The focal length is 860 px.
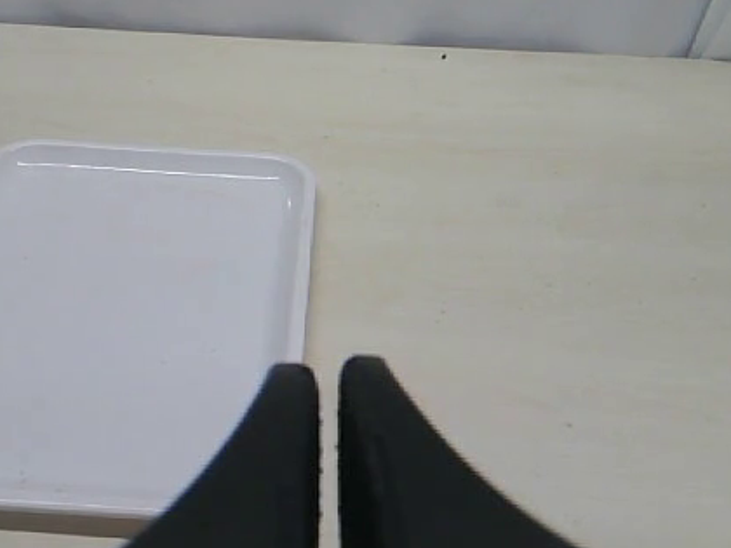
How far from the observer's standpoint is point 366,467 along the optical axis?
0.291ft

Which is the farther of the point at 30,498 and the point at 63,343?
the point at 63,343

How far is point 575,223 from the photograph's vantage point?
486 mm

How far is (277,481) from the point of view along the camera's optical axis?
83 millimetres

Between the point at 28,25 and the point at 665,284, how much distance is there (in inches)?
20.39

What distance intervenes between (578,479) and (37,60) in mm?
469

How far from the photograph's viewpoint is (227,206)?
47.0cm

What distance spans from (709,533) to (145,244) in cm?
28.3

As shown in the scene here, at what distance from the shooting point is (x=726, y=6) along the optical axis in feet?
2.115

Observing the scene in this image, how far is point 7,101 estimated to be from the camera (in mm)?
548

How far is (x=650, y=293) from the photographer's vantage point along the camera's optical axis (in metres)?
0.443

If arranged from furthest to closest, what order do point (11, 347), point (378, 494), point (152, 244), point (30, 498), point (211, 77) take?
point (211, 77)
point (152, 244)
point (11, 347)
point (30, 498)
point (378, 494)

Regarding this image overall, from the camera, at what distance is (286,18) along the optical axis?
2.169ft

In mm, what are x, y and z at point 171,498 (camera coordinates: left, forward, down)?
(72, 321, 83)

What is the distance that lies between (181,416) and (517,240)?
8.30 inches

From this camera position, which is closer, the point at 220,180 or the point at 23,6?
the point at 220,180

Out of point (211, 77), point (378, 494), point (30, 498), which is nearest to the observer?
point (378, 494)

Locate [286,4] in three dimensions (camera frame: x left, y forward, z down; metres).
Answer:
(0.061, 0.654, -0.210)

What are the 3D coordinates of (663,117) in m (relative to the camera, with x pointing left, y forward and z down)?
(-0.201, 0.597, -0.107)

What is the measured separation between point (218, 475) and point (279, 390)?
0.021m

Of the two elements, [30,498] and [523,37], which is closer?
[30,498]

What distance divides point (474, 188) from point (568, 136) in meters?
0.097

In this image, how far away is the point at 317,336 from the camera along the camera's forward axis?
0.397 metres
